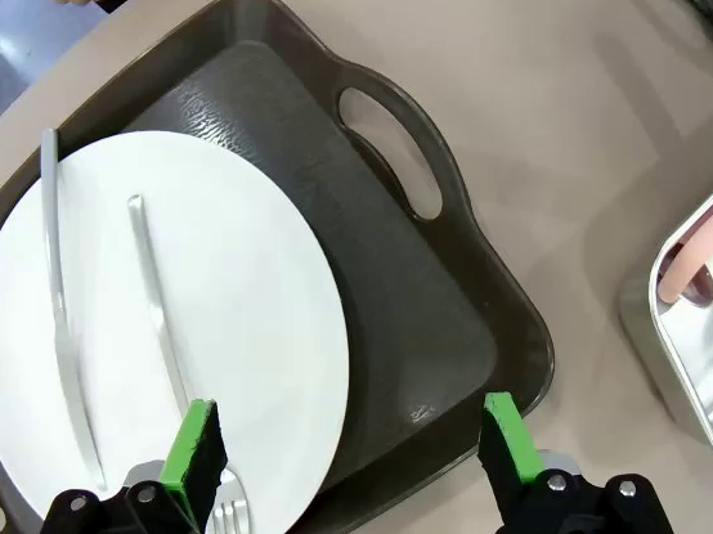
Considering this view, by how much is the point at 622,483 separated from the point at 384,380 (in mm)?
157

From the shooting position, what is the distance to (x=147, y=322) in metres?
0.246

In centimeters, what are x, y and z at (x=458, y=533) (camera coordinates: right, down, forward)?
(5.6, 14.4, 22.1)

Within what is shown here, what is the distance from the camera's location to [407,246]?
0.244m

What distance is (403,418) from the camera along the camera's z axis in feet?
0.763

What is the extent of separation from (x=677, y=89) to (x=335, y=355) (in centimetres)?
27.4

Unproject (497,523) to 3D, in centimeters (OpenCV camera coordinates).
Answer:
(7.7, 13.7, 21.8)

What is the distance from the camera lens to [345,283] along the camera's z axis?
245 mm

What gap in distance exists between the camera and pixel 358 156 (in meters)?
0.254

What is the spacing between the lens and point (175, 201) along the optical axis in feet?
0.794

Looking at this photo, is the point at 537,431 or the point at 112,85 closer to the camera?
the point at 537,431

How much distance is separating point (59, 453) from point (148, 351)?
0.317ft

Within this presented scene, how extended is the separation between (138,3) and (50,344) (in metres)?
0.253

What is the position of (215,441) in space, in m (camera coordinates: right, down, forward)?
(-0.042, 0.052, 0.128)

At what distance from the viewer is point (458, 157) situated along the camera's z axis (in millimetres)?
248

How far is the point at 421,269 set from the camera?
0.794 feet

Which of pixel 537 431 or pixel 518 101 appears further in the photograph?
pixel 518 101

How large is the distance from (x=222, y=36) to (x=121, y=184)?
111 mm

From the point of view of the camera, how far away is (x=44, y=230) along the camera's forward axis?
234 millimetres

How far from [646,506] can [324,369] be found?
16.1 cm
